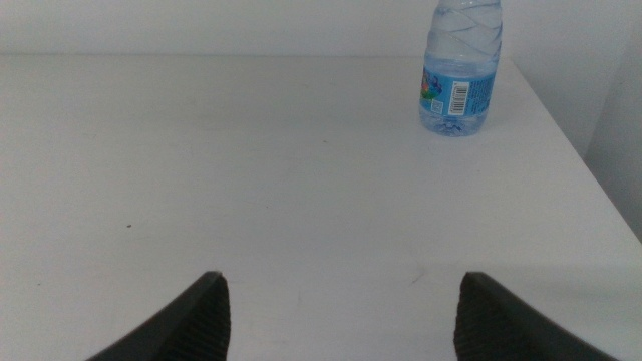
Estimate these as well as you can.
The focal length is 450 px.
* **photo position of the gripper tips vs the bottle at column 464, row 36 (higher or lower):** Lower.
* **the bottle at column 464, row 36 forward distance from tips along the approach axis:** 30.6 cm.
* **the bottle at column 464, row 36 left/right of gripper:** Right.
